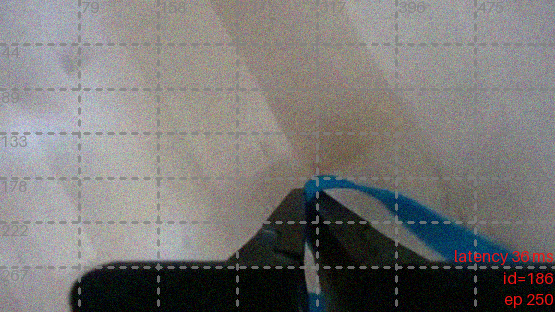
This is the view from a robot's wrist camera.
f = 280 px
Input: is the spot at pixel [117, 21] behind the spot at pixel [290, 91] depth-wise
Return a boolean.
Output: True
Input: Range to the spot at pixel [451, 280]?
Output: 3.4cm.
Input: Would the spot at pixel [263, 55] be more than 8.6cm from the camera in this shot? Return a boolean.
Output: True
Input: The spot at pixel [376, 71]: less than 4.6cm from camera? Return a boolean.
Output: False
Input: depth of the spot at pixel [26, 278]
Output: 20.4cm.
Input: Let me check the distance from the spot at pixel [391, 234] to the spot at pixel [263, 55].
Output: 9.7cm.
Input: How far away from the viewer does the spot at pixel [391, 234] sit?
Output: 12.0cm.
